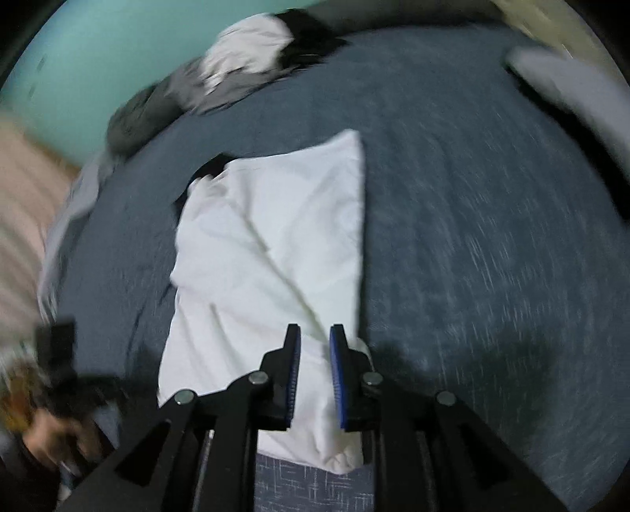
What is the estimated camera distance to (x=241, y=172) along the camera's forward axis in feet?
0.989

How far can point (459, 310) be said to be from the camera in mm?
170

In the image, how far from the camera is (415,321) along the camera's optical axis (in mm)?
182

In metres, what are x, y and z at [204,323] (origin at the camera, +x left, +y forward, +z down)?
(0.113, 0.227, 0.056)

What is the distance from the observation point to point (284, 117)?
1.289 ft

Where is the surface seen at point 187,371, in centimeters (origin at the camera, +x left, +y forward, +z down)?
(13.2, 21.1, 10.7)

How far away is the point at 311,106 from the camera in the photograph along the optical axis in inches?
14.85

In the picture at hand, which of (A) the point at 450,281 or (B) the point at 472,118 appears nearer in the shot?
(A) the point at 450,281

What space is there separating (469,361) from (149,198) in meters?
0.683

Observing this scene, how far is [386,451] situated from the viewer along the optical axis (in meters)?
0.046

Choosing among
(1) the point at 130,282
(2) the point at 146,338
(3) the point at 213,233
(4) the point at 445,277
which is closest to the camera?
(4) the point at 445,277

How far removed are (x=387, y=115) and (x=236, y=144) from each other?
28.8cm

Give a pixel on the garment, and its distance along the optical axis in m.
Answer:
(267,256), 0.243 m

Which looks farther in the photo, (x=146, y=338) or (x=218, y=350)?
(x=146, y=338)

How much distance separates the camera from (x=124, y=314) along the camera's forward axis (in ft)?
1.173

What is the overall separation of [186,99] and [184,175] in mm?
467

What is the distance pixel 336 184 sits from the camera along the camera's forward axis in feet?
0.842

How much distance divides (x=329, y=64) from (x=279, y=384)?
0.675 metres
